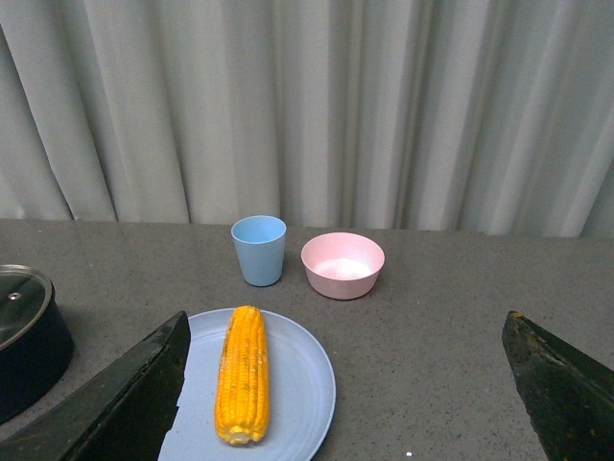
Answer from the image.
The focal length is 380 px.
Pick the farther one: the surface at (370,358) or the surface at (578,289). The surface at (578,289).
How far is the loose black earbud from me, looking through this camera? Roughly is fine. I don't see a loose black earbud.
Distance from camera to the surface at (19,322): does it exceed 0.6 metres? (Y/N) N.
